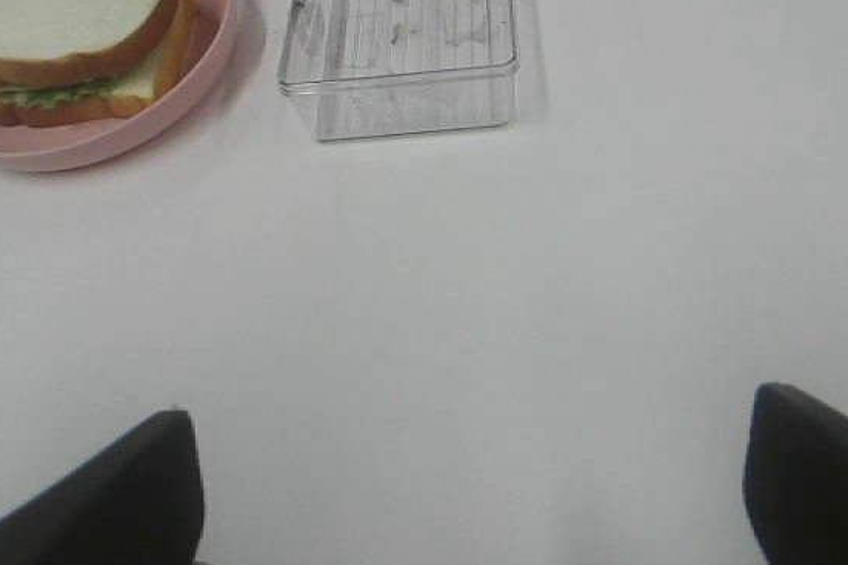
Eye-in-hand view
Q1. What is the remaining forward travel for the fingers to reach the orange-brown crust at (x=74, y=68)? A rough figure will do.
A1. About 36 centimetres along the axis.

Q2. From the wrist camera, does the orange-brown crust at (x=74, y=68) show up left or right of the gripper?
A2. Should be left.

